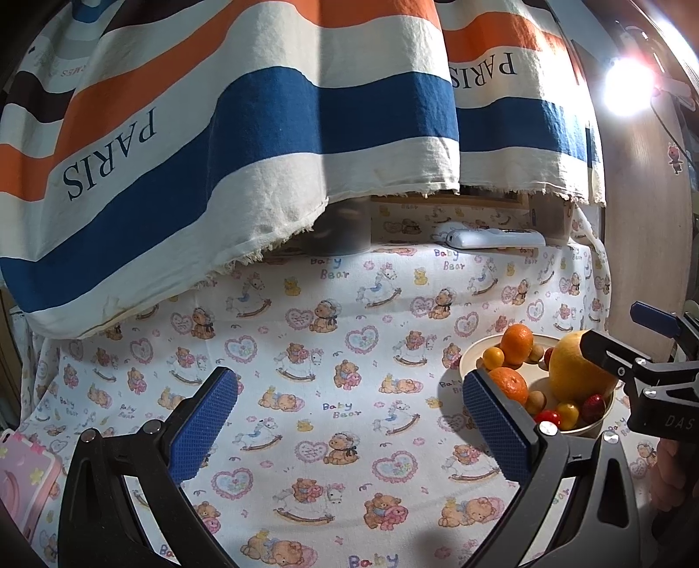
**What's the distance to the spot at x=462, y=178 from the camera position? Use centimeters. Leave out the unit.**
31.1

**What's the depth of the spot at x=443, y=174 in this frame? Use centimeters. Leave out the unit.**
19.8

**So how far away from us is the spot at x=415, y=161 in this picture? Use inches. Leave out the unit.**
7.7

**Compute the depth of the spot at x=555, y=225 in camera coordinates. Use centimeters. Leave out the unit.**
32.4

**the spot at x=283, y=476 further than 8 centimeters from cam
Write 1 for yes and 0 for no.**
1

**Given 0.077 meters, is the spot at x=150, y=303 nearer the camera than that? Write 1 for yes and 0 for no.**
0

